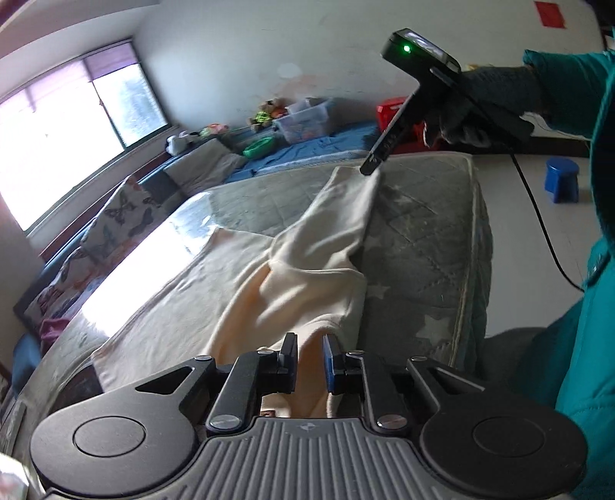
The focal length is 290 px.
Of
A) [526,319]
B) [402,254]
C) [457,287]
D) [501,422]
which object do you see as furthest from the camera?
[526,319]

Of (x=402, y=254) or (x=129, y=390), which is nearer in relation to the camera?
(x=129, y=390)

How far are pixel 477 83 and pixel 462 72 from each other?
22 mm

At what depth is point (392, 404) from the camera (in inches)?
2.67

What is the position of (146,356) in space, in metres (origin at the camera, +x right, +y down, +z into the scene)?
(-0.174, 0.092, 0.260)

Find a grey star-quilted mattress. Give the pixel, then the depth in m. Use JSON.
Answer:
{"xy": [431, 231], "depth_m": 0.253}

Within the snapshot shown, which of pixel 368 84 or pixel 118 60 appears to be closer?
pixel 368 84

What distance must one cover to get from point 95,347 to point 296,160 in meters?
1.607

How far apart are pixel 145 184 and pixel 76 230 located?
693 mm

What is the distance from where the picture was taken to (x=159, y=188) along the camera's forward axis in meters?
1.890

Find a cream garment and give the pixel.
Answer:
(246, 277)

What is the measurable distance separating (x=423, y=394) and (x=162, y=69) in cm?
339.2

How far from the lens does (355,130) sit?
173.6 centimetres

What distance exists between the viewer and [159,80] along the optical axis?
2275 mm

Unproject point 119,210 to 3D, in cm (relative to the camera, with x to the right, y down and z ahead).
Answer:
(-126.3, -39.8, 157.4)

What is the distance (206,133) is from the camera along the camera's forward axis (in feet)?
7.482

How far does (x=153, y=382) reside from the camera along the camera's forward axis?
0.238 feet

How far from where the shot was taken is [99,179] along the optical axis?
2027mm

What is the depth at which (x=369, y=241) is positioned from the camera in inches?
10.94
